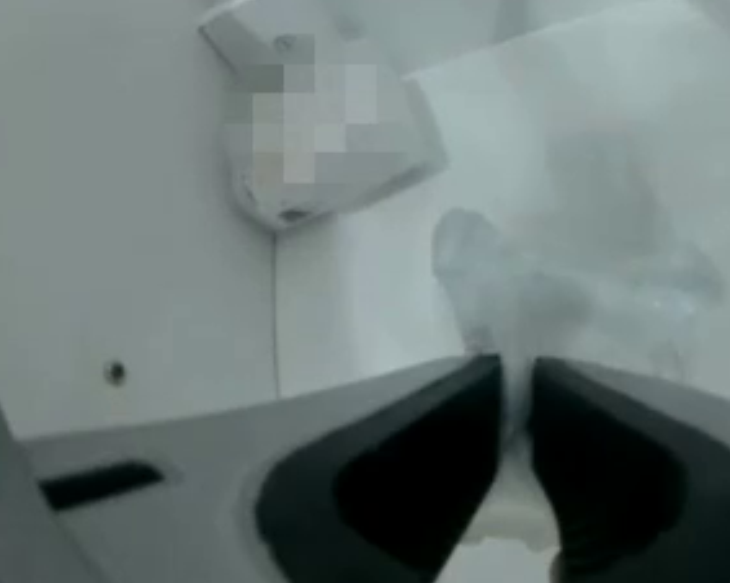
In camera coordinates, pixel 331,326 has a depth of 19cm.
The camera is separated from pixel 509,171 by 16cm.
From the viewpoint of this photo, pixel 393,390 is 10cm away.
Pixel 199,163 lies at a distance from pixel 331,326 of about 9cm.
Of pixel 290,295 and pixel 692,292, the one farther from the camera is pixel 290,295.
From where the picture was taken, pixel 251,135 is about 19cm away.
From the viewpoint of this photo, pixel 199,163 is 18cm away.
